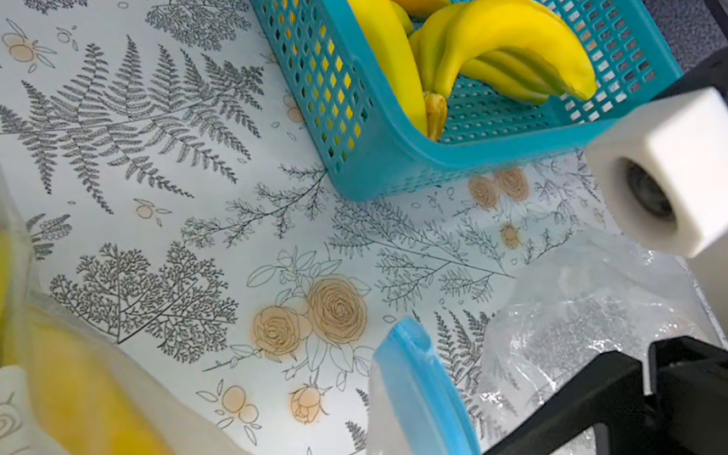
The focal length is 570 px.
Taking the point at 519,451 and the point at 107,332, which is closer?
the point at 519,451

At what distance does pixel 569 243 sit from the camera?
474 mm

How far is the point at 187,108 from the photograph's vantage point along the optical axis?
0.342m

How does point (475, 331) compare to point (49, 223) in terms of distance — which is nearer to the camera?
point (49, 223)

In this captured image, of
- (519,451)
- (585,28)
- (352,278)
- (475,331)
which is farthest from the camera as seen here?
(585,28)

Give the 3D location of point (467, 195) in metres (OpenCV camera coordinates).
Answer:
(0.081, -0.022, 0.438)

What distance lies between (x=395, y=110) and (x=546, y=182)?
268 millimetres

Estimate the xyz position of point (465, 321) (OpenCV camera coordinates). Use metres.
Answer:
(0.069, 0.060, 0.381)

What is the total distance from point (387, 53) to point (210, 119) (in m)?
0.123

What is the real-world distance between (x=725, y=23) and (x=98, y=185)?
2.262 feet

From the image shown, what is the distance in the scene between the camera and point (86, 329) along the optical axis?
0.821 feet

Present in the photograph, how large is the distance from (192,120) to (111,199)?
0.069 metres

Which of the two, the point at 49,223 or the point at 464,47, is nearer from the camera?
the point at 49,223

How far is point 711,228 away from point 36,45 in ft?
1.062

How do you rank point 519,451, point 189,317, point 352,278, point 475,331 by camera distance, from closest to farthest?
point 519,451
point 189,317
point 352,278
point 475,331

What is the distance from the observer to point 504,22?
0.405 metres

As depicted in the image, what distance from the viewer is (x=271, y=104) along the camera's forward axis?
14.85 inches

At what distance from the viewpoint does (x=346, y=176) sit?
34.9 centimetres

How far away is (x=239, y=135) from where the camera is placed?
13.91 inches

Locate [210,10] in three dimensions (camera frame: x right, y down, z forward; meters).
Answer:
(-0.100, -0.133, 0.386)

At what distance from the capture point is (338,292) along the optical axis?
0.340 meters

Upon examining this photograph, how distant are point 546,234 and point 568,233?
0.029 metres

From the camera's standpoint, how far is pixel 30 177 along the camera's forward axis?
0.279 metres
